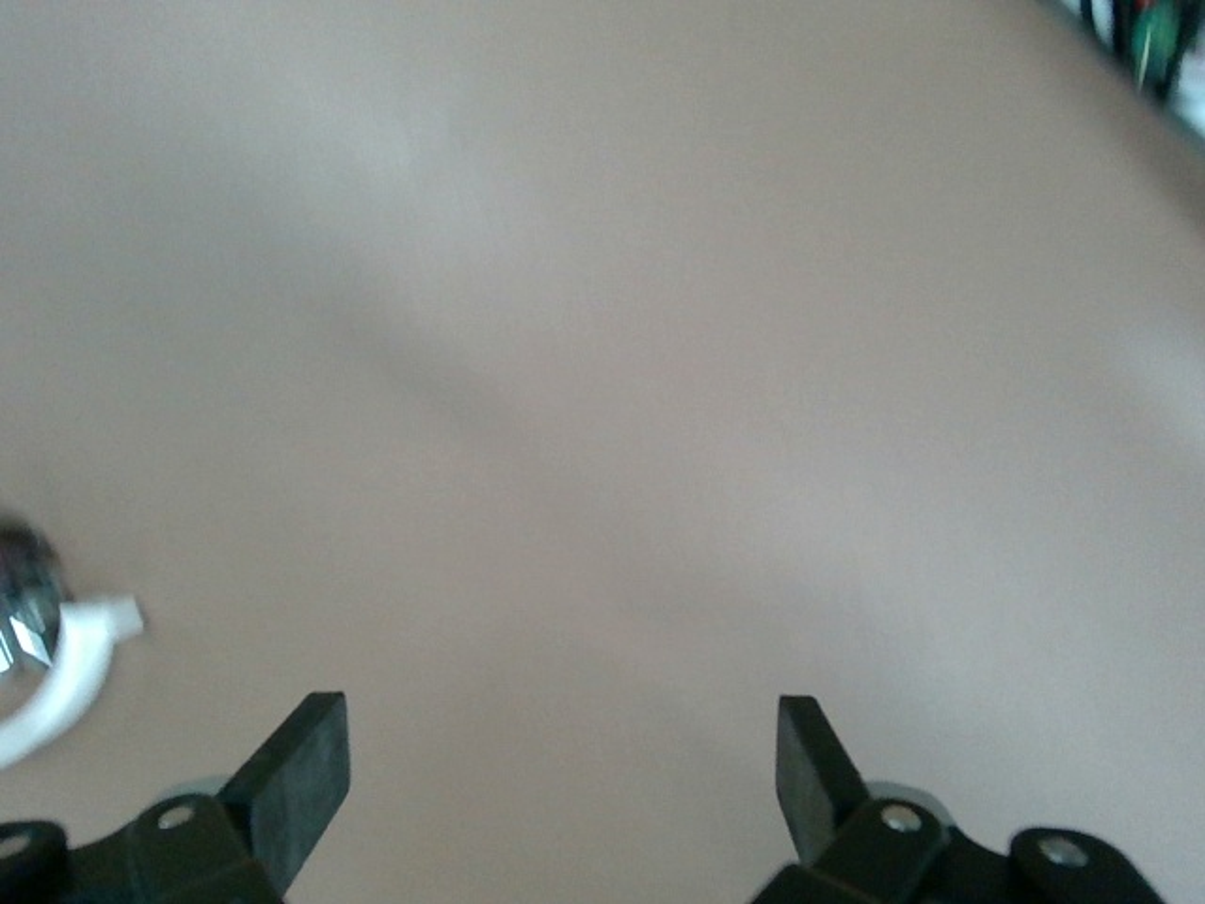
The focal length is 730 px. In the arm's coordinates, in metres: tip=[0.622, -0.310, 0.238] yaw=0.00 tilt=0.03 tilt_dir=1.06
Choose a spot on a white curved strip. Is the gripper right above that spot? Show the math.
White curved strip: at (95, 626)
Where the gripper would land: (585, 542)
Error right in the image ≈ -0.266 m
Error up in the image ≈ -0.036 m
Image right, in the arm's axes = (cos(yaw), sin(yaw)) = (cos(0.00), sin(0.00)) = (1.000, 0.000)
Image up, in the arm's axes = (-sin(yaw), cos(yaw)) = (0.000, 1.000)
Move = error right · image right + error up · image up = -0.266 · (1.000, 0.000) + (-0.036) · (0.000, 1.000) = (-0.266, -0.036) m
Target = tip + move = (0.622, -0.310) + (-0.266, -0.036) = (0.356, -0.346) m
Length of the move = √((-0.266)² + (-0.036)²) = 0.268 m
Lined up (within 0.02 m)? 0.268 ≥ 0.02, so no
